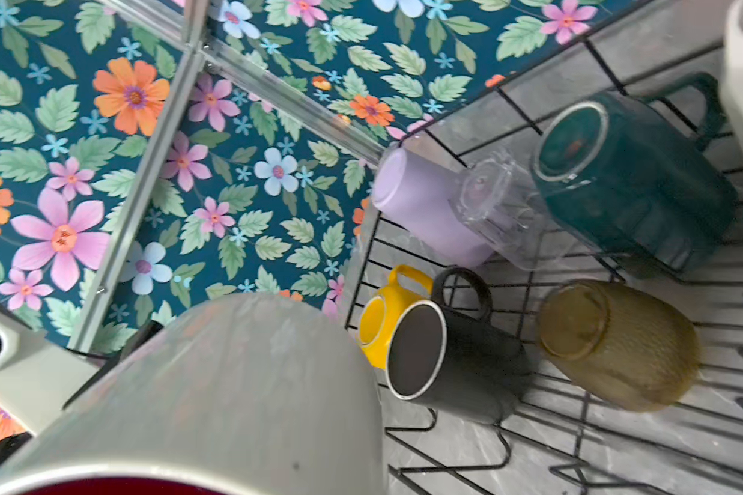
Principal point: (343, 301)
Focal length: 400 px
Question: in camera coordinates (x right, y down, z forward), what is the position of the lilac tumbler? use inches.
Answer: 1.5, -3.7, 15.2

